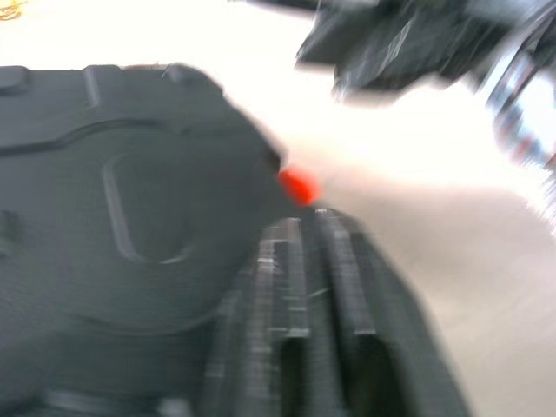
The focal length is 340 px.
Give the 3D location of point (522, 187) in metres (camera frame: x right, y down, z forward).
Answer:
(0.207, -0.018, 0.287)

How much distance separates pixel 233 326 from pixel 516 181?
32.0 cm

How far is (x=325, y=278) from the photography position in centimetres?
6.5

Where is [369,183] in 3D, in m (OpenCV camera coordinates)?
(0.064, -0.018, 0.240)

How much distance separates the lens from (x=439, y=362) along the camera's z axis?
0.180ft

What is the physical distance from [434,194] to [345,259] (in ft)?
0.693

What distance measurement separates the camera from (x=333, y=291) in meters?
0.062

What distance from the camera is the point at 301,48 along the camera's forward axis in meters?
0.116

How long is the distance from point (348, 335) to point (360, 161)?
21.4 cm

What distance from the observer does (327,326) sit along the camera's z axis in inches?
2.32

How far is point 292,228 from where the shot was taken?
0.078m

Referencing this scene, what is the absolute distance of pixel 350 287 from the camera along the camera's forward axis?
0.061 metres

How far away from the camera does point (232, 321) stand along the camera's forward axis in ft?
0.201

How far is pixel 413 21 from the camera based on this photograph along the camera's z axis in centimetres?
10.8

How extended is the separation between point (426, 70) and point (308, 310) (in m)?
0.096

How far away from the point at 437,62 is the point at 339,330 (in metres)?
0.100

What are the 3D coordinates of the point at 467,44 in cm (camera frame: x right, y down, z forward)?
(6.4, -5.6, 11.5)
